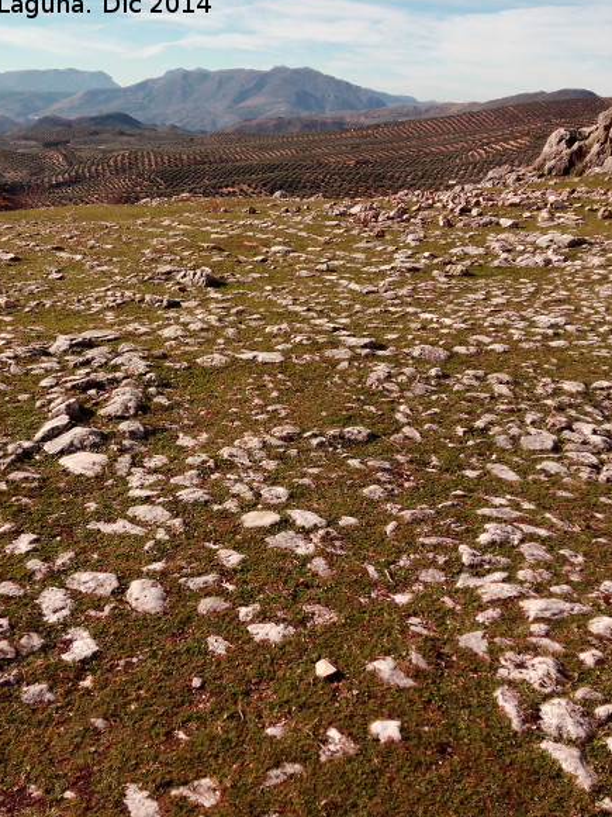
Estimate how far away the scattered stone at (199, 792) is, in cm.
340.2
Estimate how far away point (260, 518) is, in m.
5.973
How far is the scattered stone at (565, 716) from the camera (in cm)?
372.7
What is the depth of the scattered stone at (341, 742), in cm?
365.4
